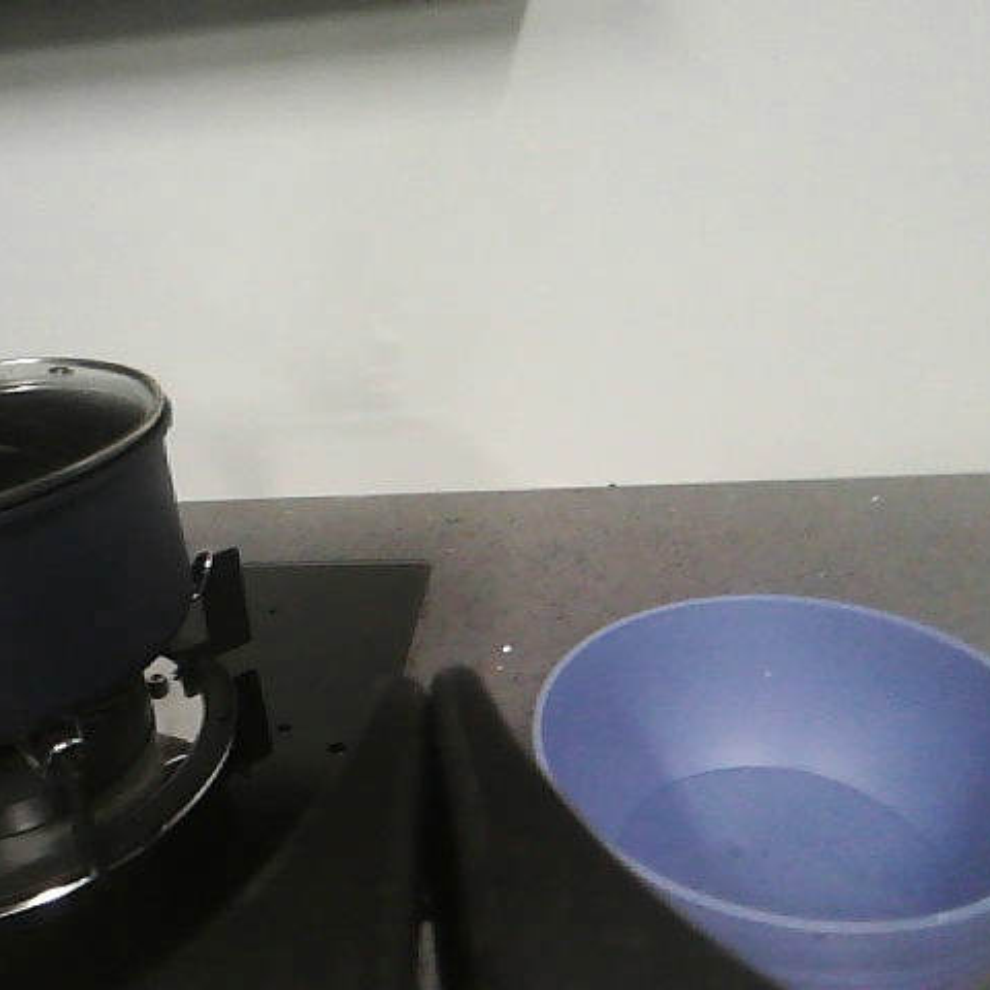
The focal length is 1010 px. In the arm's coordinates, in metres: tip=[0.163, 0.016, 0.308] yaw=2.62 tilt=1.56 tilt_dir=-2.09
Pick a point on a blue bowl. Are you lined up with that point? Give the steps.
Blue bowl: at (830, 782)
Going straight down, the gripper lands: below the image
Gap right in the image ≈ 0.118 m
Gap up in the image ≈ 0.191 m
Image right, in the arm's axes = (cos(yaw), sin(yaw)) = (cos(2.62), sin(2.62)) = (-0.867, 0.498)
Image up, in the arm's axes = (-sin(yaw), cos(yaw)) = (-0.498, -0.867)
Move = gap right × image right + gap up × image up = 0.118 × (-0.867, 0.498) + 0.191 × (-0.498, -0.867) = (-0.197, -0.107) m
Target = tip + move = (0.163, 0.016) + (-0.197, -0.107) = (-0.034, -0.091) m
Length of the move = √((-0.197)² + (-0.107)²) = 0.224 m
Lined up (within 0.02 m)? 0.224 ≥ 0.02, so no
